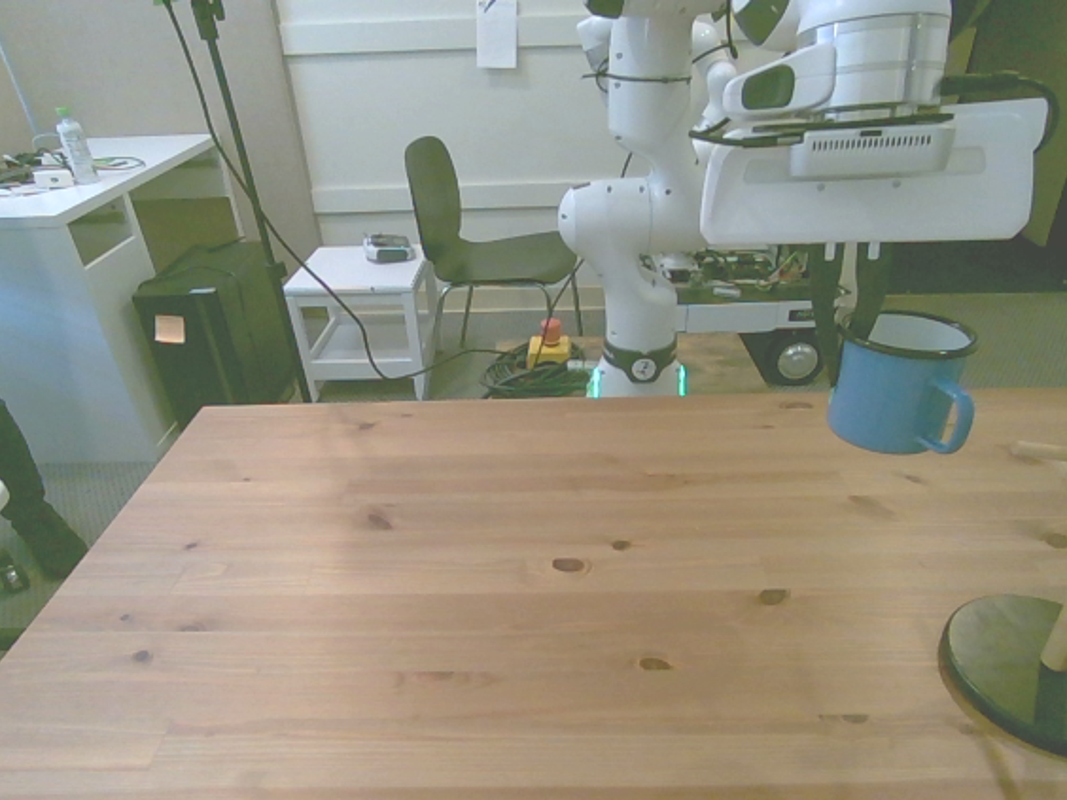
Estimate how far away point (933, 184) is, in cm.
45.7
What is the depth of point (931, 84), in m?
0.43
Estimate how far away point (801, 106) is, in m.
0.45
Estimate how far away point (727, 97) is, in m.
0.46
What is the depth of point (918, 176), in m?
0.46
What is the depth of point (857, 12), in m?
0.42
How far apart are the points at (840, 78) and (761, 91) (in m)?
0.05
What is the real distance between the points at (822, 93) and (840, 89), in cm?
1.0
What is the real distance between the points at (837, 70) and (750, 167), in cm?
7.4
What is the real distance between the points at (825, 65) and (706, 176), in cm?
9.2
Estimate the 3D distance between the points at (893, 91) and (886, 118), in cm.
1.9
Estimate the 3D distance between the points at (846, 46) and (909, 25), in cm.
3.3
